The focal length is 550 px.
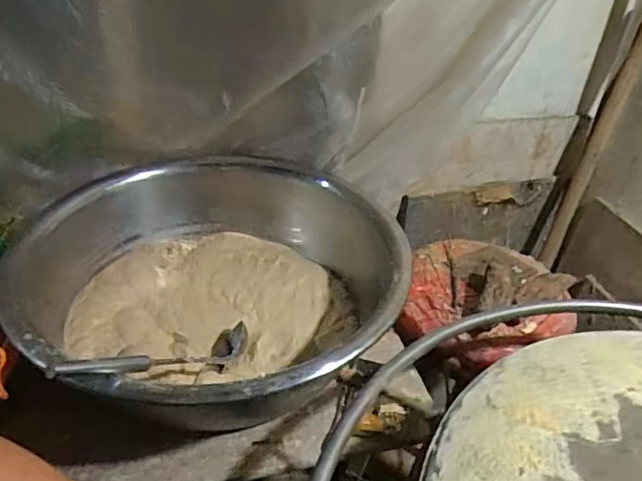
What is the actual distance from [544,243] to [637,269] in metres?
0.218

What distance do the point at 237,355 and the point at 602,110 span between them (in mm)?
978

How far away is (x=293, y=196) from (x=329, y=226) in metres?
0.094

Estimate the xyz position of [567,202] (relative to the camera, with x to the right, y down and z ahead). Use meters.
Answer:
(0.594, -0.093, 1.309)

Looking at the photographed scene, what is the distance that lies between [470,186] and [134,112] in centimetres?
74.1

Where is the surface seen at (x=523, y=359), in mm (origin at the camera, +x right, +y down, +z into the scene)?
(243, 143, 650)

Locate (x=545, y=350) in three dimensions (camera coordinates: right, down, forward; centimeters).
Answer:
(27.6, 13.5, 66.7)

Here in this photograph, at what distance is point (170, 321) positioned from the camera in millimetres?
924

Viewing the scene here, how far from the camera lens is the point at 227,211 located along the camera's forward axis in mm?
1119

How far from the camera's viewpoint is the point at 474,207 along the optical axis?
1283 mm

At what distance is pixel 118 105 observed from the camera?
102.7 cm

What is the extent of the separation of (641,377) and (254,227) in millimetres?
736

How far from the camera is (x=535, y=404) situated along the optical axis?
597 millimetres

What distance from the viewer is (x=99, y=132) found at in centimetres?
102.6

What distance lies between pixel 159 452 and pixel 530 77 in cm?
102.9

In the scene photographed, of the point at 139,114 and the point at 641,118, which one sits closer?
the point at 139,114

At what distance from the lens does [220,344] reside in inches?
35.19

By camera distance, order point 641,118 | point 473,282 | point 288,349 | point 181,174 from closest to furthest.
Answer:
1. point 288,349
2. point 473,282
3. point 181,174
4. point 641,118

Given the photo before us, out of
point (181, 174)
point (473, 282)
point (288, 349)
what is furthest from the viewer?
point (181, 174)

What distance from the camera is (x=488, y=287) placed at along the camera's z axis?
2.993 feet

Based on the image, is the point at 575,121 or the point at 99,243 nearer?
the point at 99,243

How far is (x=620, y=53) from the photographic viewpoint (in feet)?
3.736

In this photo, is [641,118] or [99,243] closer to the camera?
[99,243]
